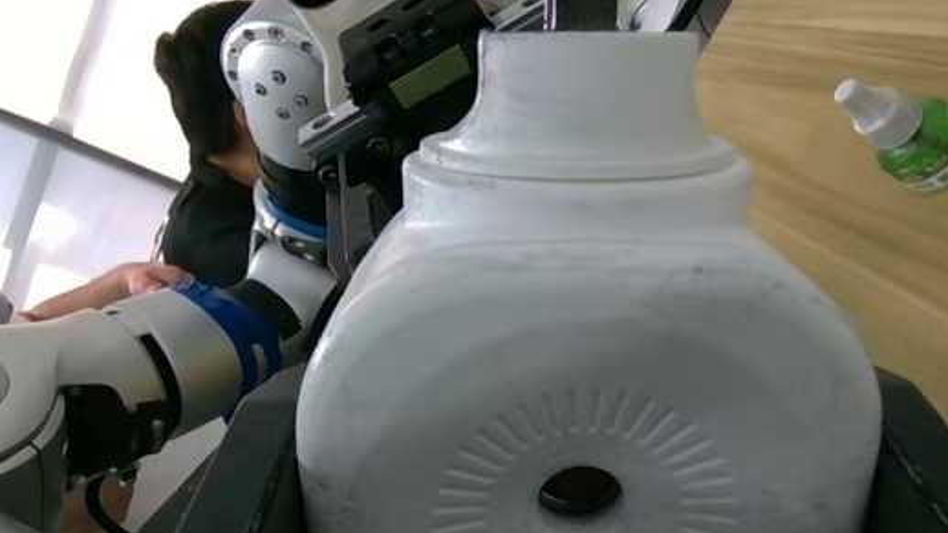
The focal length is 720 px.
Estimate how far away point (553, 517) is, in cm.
7.4
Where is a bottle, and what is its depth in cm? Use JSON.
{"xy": [926, 141], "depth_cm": 37.1}
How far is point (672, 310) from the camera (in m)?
0.063
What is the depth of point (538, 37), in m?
0.064
